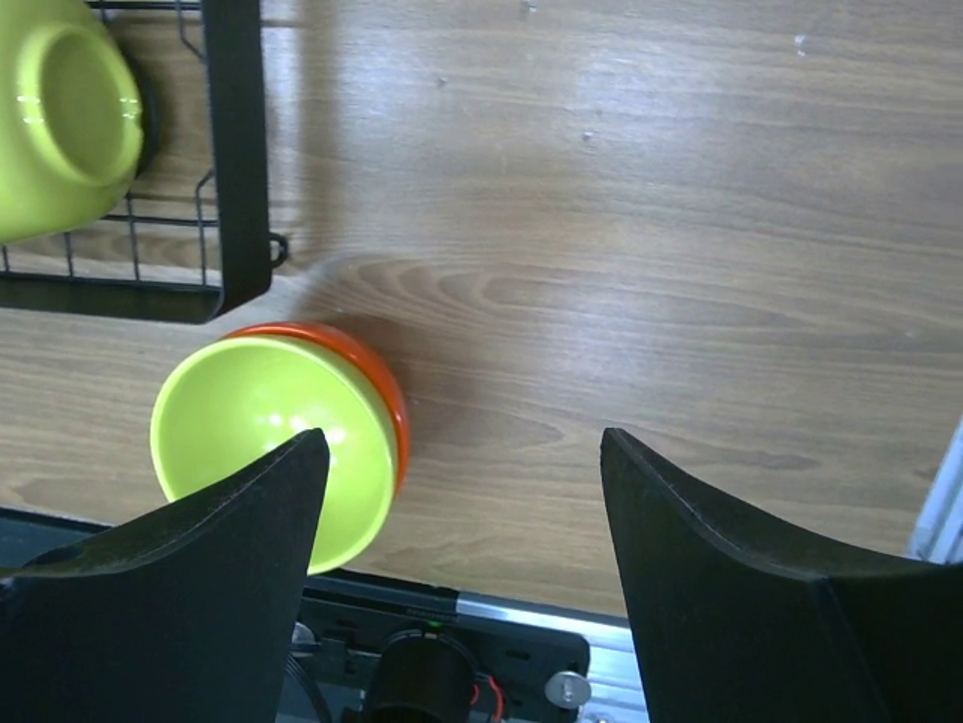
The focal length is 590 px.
Which vertical edge of the frame is the closest one to the bowl at (243, 395), left or right?
=> Left
Using clock directions with 12 straight ahead, is the dish rack at (238, 252) nearer 3 o'clock or 9 o'clock for someone behind the camera facing the same way?
=> 9 o'clock
